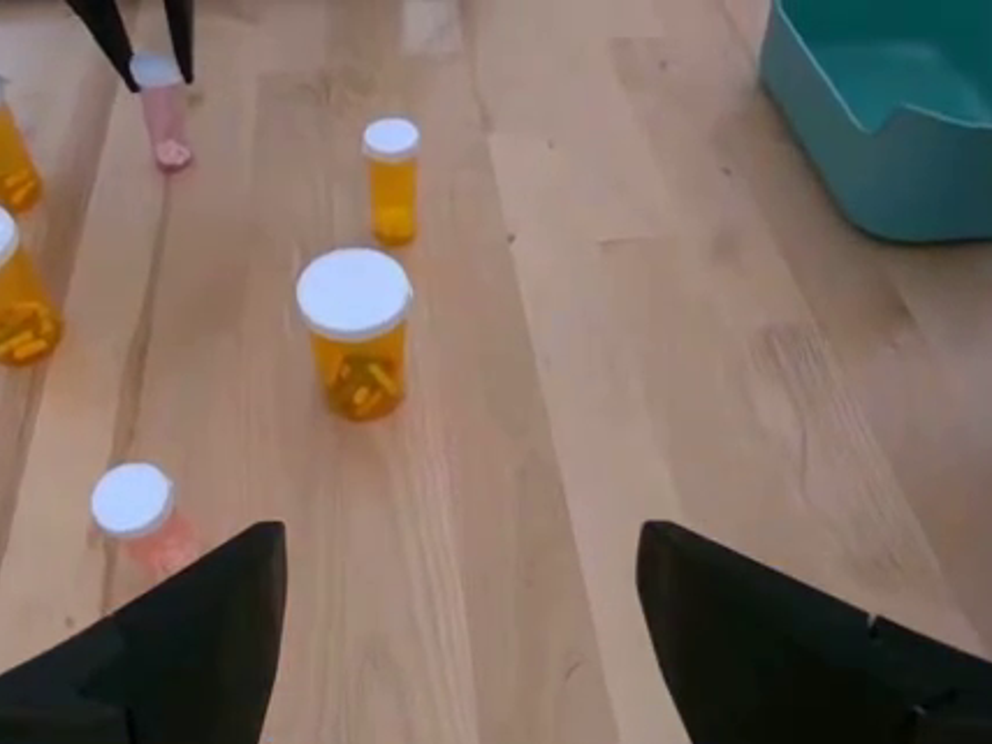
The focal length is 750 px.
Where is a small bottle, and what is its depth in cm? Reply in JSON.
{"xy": [135, 511], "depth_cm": 24.9}
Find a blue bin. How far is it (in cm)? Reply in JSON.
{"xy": [949, 96], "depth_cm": 45.2}
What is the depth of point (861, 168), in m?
0.371
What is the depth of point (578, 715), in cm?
26.7
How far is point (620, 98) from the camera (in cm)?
47.0
